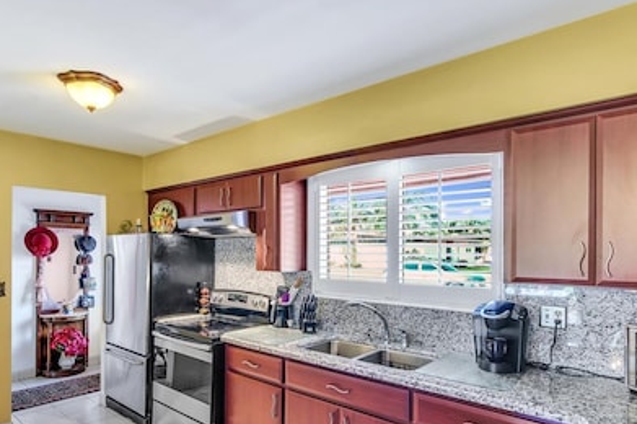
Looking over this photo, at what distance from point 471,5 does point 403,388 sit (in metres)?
1.76

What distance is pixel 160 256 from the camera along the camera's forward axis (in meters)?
3.60

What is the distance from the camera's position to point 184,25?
2.03 metres

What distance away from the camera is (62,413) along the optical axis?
3661 millimetres

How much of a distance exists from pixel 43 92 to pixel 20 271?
3.40 meters

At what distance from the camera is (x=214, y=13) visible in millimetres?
1955

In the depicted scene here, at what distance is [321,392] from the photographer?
92.9 inches

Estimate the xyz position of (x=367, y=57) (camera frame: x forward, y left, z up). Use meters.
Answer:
(2.44, -0.25, 0.82)

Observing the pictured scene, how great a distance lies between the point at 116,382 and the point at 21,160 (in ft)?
7.07

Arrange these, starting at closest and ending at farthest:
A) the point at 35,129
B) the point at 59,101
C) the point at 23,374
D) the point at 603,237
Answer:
the point at 603,237, the point at 59,101, the point at 35,129, the point at 23,374

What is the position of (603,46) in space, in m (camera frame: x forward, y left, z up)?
(2.06, -1.24, 0.71)

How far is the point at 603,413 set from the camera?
159 cm

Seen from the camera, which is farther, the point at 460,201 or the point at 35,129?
the point at 35,129

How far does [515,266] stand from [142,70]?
7.45 ft

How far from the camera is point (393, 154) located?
8.59 feet

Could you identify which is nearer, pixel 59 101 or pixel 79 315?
pixel 59 101

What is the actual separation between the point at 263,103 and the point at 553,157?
184cm

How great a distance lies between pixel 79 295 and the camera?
18.5 ft

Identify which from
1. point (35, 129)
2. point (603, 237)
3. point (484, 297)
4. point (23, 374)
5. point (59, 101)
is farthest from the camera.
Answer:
point (23, 374)

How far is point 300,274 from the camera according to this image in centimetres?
329

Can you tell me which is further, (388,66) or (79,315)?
(79,315)

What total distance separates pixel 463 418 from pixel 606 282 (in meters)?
0.84

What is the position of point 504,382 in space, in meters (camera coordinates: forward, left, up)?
(1.94, -0.83, -0.78)
